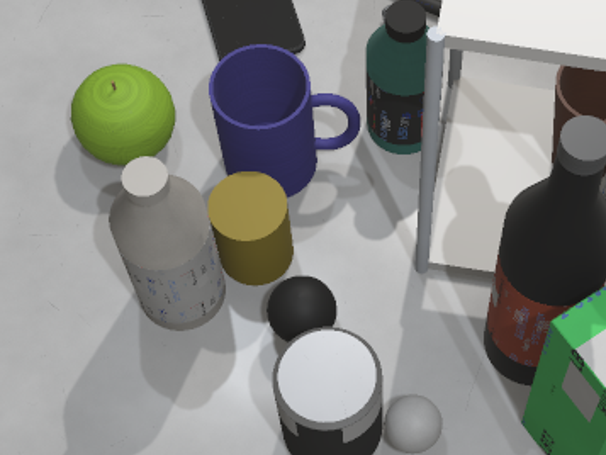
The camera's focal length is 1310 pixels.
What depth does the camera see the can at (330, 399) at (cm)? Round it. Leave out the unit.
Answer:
87
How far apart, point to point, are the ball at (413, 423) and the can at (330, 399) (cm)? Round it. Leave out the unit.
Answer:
9
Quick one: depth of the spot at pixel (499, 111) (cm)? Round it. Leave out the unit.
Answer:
108
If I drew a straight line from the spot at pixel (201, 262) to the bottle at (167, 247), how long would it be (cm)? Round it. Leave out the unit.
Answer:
4
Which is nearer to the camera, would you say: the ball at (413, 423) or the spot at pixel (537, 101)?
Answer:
ball at (413, 423)
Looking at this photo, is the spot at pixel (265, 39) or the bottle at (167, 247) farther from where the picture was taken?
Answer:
spot at pixel (265, 39)
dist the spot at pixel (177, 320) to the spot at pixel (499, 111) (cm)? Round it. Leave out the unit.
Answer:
32
